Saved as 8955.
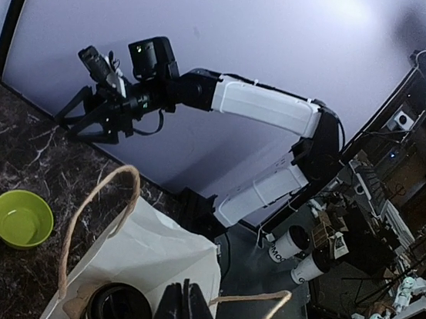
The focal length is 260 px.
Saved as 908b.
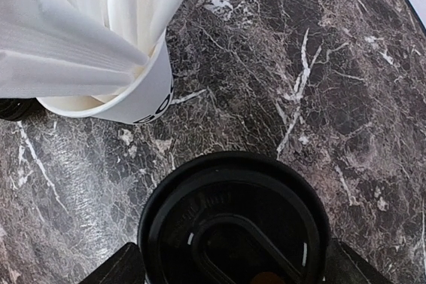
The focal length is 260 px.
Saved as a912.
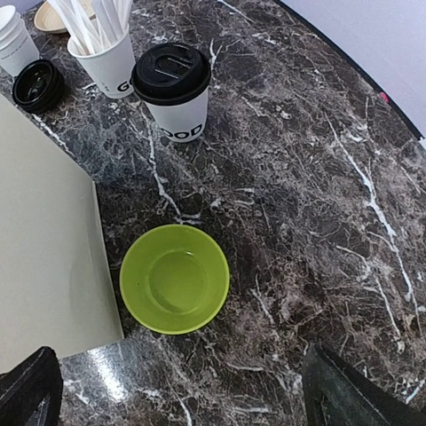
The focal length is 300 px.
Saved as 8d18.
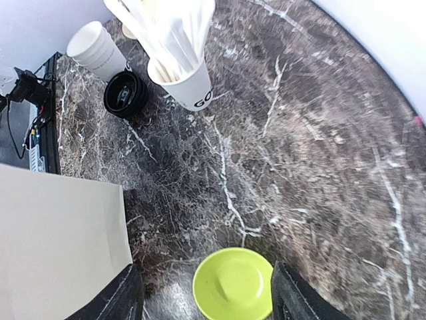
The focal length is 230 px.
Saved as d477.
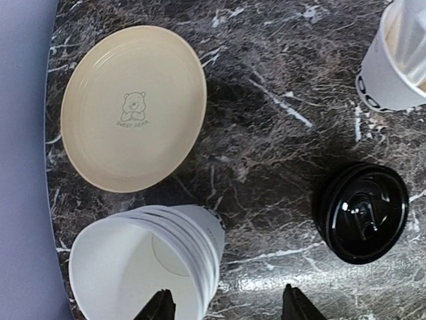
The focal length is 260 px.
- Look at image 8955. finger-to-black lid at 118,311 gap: 261 mm
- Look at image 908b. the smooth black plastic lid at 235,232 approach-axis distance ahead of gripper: 10 mm
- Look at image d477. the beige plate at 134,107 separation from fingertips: 259 mm
